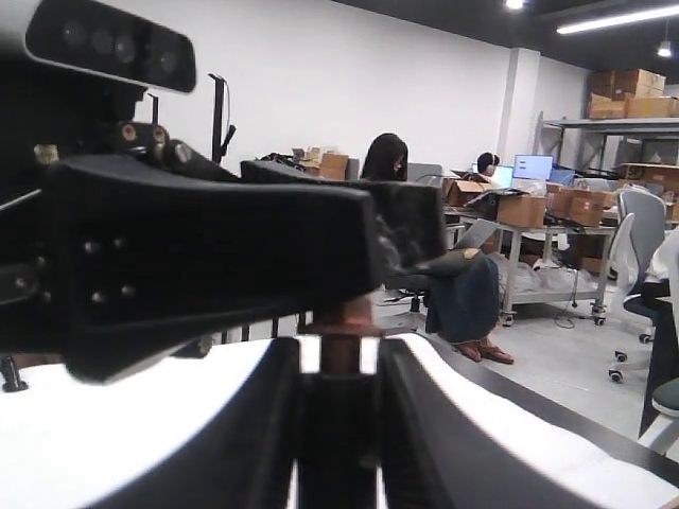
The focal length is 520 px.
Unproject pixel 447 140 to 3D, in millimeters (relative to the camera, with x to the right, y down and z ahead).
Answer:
(1194, -1004, 5776)

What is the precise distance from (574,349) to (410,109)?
314.9 centimetres

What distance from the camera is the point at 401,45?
5372mm

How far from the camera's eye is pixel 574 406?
93.89 inches

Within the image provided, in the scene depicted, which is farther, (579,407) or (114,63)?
(579,407)

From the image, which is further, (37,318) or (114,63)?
(114,63)

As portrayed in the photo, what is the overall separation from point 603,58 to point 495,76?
1.375 metres

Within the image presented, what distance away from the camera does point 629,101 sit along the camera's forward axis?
582.9 centimetres

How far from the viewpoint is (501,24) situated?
580.9 cm

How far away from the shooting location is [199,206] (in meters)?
0.115

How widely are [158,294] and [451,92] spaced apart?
19.468 ft

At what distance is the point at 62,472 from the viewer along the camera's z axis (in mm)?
419

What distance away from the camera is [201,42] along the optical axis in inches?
174.58

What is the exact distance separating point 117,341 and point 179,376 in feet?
1.733

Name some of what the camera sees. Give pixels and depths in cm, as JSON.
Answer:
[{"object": "dark sleeve", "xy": [340, 437], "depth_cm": 10.1}]

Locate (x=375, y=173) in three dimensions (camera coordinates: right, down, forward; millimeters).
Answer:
(217, -353, 3181)

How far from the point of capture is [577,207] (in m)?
3.734

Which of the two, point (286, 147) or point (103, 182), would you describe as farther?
point (286, 147)
